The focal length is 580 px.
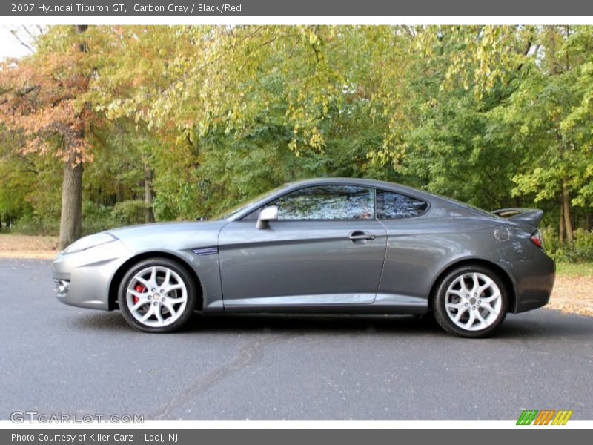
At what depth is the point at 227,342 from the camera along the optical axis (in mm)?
5168

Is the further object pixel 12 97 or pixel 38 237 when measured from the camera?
pixel 38 237

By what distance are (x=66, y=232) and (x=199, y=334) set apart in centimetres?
1485

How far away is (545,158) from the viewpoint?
51.1 feet

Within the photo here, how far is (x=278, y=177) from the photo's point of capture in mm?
18812

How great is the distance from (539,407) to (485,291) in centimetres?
197

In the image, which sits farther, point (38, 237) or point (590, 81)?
point (38, 237)

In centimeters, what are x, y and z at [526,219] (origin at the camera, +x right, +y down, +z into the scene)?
(231, -3, 577)

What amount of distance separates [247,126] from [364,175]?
15.5 ft

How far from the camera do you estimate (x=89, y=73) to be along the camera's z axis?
57.2 ft

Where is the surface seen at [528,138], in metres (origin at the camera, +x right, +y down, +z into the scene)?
(6.28, -2.27, 15.55)

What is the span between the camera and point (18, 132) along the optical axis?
17.4 metres

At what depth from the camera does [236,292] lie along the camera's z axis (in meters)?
5.34

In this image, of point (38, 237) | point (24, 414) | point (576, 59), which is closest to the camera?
point (24, 414)

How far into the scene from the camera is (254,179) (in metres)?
18.4

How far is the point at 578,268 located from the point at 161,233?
40.2 feet

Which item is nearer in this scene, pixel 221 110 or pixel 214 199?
pixel 221 110

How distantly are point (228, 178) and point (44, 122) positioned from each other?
6.45 meters

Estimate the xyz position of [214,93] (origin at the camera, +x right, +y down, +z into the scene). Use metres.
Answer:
(-1.34, -2.11, 9.39)

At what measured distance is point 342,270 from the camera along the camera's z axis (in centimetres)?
536

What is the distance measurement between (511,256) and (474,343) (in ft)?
2.91

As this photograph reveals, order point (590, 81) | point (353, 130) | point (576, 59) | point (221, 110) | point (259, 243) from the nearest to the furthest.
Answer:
point (259, 243)
point (221, 110)
point (590, 81)
point (576, 59)
point (353, 130)

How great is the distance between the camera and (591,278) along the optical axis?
11453 millimetres
